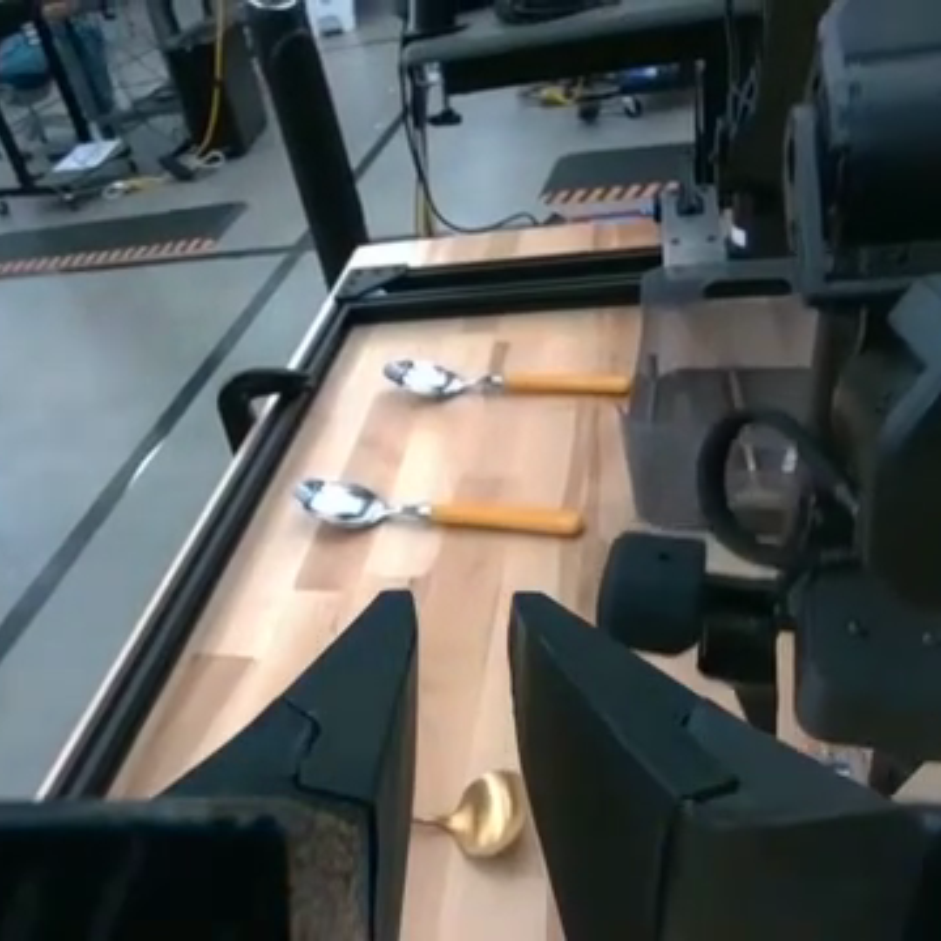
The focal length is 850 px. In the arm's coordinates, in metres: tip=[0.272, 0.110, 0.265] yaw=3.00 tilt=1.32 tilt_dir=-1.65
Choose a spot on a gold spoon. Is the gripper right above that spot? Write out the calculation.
Gold spoon: at (487, 819)
Where the gripper would land: below the picture
Offset right in the picture ≈ -0.025 m
Offset up in the picture ≈ 0.140 m
Picture right, in the arm's axes = (cos(yaw), sin(yaw)) = (cos(3.00), sin(3.00)) = (-0.990, 0.141)
Picture up, in the arm's axes = (-sin(yaw), cos(yaw)) = (-0.141, -0.990)
Move = offset right * picture right + offset up * picture up = -0.025 * (-0.990, 0.141) + 0.140 * (-0.141, -0.990) = (0.005, -0.142) m
Goal = tip + move = (0.272, 0.110) + (0.005, -0.142) = (0.277, -0.032) m
Distance to move = sqrt(0.005^2 + (-0.142)^2) = 0.142 m
Lined up (within 0.02 m)? 0.142 >= 0.02, so no
